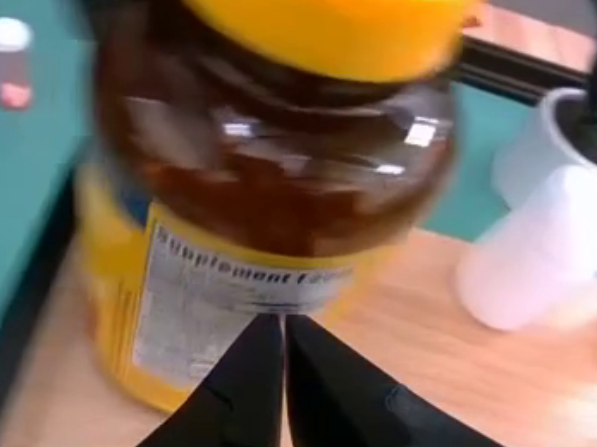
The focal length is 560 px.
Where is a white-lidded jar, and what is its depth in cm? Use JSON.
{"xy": [580, 224], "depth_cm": 16.4}
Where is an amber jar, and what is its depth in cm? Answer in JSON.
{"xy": [267, 167], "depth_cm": 10.4}
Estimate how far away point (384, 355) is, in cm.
19.3
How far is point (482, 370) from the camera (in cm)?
19.8
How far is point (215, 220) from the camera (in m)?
0.109
